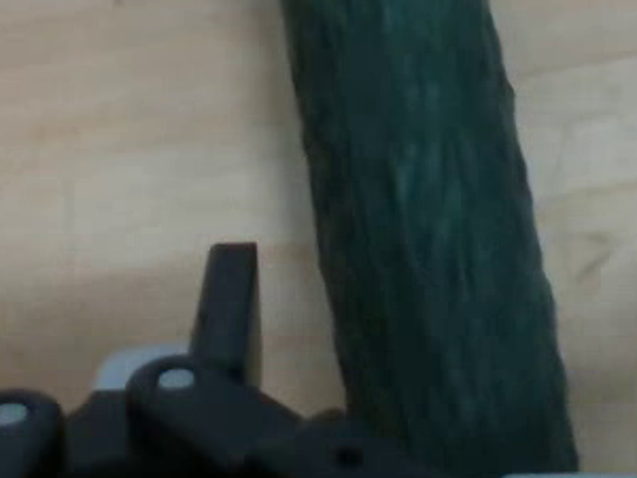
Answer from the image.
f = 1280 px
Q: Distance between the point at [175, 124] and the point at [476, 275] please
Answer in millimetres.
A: approximately 74 mm
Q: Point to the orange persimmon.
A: I can't find the orange persimmon in this picture.
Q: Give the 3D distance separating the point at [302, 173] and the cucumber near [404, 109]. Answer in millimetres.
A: approximately 42 mm
